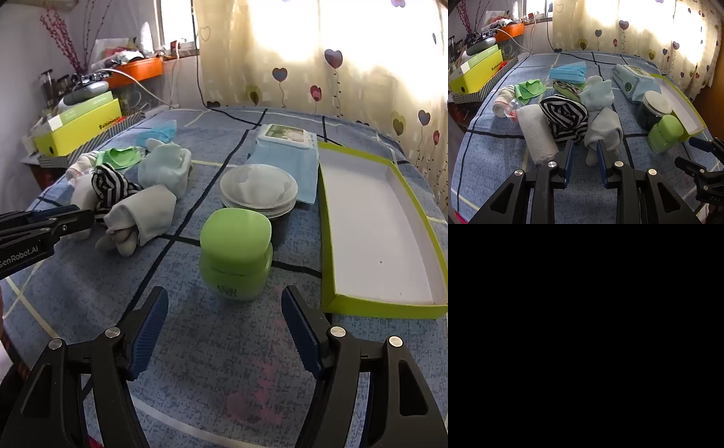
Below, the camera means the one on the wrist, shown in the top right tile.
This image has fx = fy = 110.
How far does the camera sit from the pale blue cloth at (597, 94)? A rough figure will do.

Around 19 centimetres.

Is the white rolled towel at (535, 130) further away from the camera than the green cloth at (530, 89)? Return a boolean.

False

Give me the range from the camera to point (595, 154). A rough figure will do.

Maybe 15 centimetres.

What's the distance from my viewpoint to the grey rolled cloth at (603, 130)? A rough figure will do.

Roughly 15 centimetres.

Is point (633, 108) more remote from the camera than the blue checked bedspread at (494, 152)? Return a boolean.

True

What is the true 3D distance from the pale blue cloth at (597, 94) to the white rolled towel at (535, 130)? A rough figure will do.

About 12 centimetres, straight-line.

